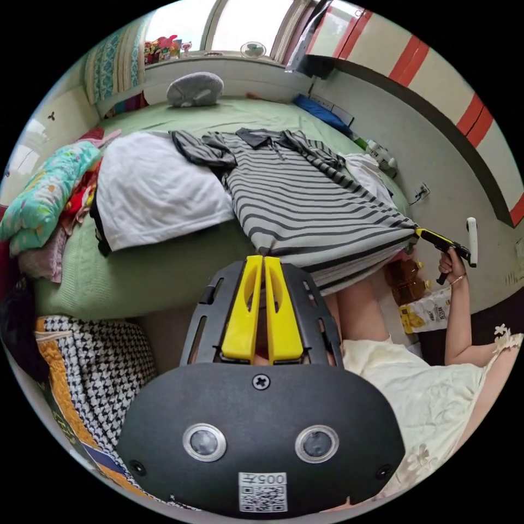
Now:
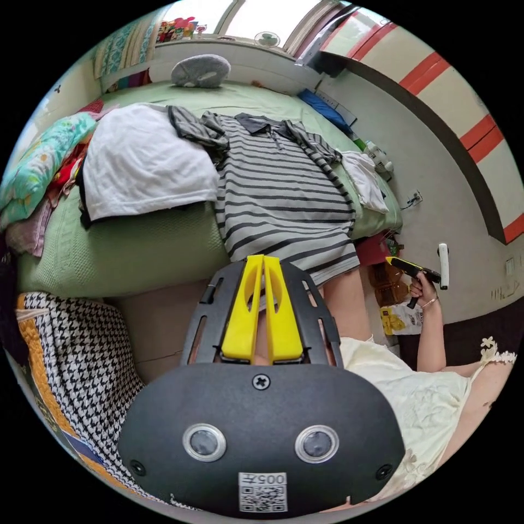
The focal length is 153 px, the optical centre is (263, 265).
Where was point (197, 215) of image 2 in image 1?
[213, 238]
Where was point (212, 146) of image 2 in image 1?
[220, 166]
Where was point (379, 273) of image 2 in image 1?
[395, 272]
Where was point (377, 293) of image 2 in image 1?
[395, 292]
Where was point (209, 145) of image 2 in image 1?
[217, 165]
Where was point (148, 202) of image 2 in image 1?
[166, 230]
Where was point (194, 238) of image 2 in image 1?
[212, 259]
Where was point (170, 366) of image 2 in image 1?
hidden
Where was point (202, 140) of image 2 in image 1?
[210, 161]
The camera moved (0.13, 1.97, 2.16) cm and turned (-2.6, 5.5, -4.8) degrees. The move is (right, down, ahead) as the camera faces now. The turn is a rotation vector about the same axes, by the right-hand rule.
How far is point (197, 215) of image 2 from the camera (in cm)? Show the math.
In image 1: (213, 238)
Lens distortion: too large to triangulate
Depth ≈ 35.6 cm
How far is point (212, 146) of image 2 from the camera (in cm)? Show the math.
In image 1: (220, 166)
Lens distortion: too large to triangulate
Depth ≈ 36.9 cm
